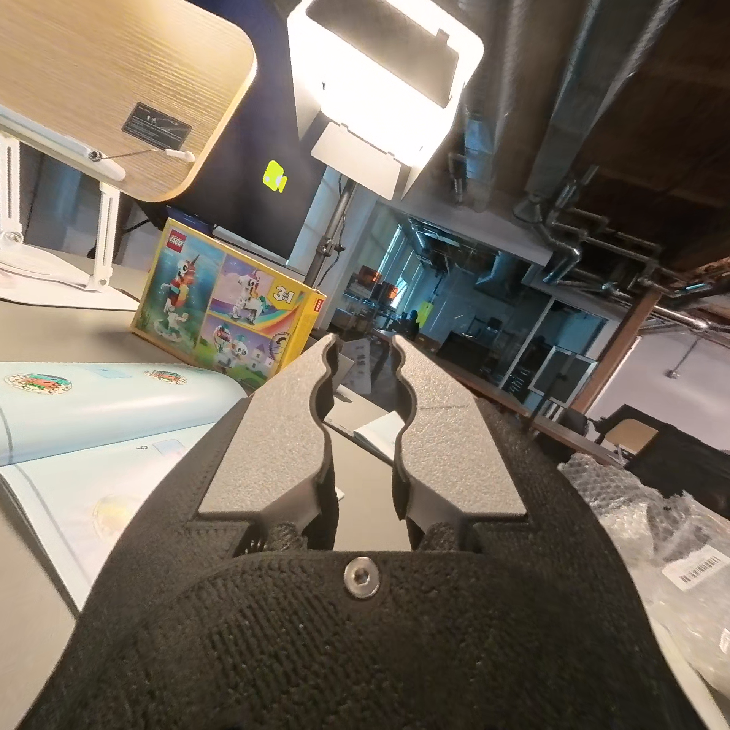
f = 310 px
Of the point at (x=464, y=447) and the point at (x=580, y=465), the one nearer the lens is the point at (x=464, y=447).
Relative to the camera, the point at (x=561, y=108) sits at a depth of 2.38m.
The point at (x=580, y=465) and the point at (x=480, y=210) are 5.00m apart.
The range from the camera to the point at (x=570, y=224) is 4.12m.
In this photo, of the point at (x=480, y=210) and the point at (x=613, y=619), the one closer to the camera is the point at (x=613, y=619).
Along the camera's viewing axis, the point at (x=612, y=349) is 4.20m out.
